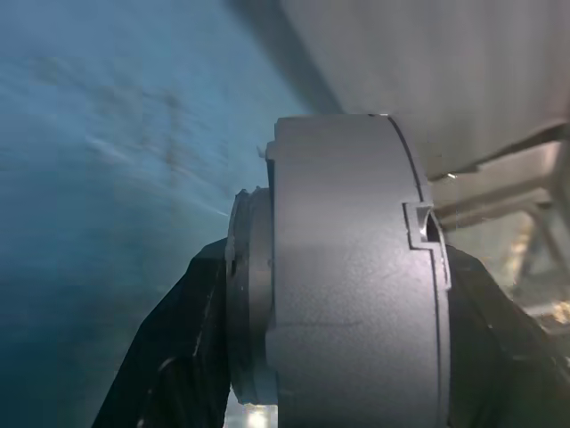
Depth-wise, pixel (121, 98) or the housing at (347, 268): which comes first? The housing at (347, 268)
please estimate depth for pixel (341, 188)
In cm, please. 7.0 centimetres
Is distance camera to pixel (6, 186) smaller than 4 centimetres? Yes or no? No
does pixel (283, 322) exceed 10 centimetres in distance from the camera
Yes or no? No
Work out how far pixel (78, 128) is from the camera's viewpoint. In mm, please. 138 millimetres
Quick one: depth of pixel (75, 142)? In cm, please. 13.4 centimetres
